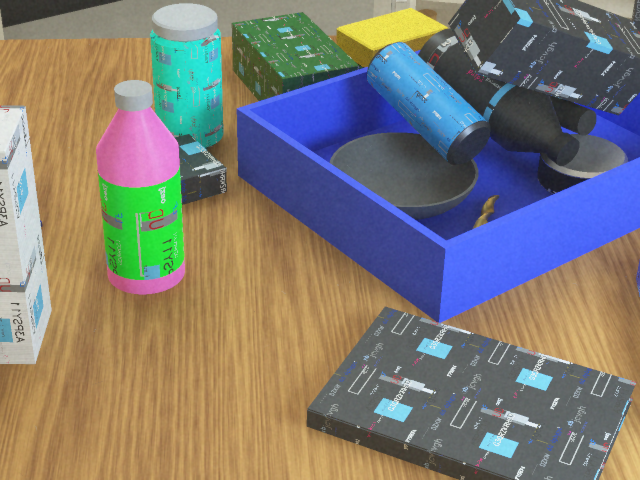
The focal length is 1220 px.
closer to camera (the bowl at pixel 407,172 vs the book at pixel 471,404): the book
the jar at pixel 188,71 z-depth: 120 centimetres
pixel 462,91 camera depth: 120 centimetres
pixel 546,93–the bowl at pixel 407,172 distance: 16 centimetres
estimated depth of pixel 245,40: 135 centimetres
